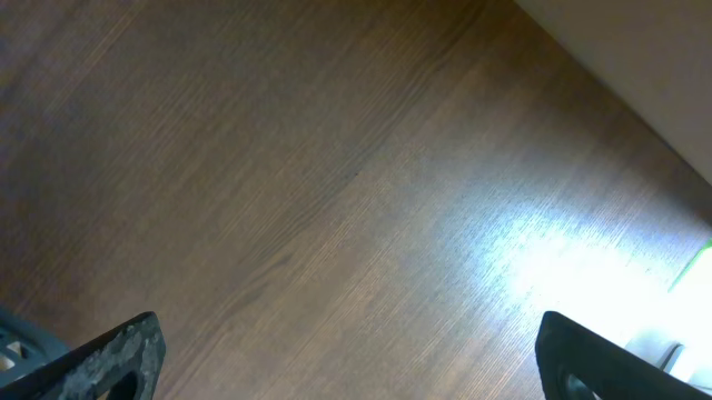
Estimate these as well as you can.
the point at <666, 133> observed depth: 16.3 inches.
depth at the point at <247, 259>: 15.0 inches.
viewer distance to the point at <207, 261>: 14.8 inches.
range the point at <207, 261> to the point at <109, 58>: 9.0 inches.
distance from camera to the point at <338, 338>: 15.5 inches.
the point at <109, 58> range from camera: 14.2 inches.
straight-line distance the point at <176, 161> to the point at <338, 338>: 10.0 inches.
